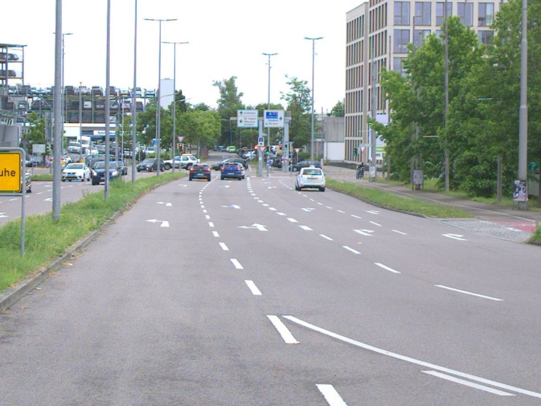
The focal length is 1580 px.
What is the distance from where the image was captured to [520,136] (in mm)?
68534

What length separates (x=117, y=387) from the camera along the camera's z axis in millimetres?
11713

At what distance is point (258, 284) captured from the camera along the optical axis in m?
23.4

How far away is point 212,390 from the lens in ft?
38.2

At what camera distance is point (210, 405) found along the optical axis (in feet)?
35.8

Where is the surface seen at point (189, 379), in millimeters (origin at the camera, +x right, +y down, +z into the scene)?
(-628, 1366, 12278)

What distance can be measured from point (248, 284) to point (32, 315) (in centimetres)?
658

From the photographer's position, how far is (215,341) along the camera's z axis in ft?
50.2

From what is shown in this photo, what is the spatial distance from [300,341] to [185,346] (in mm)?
1326

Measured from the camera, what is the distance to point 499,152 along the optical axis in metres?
71.1

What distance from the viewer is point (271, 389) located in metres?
11.8

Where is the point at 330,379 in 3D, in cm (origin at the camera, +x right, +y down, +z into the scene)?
(48, 139, 1254)

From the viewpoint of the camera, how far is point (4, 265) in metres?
21.9

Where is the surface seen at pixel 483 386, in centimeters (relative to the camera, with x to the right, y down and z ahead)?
(167, 143, 1248)

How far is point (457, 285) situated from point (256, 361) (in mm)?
12042

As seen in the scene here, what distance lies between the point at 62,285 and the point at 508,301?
244 inches
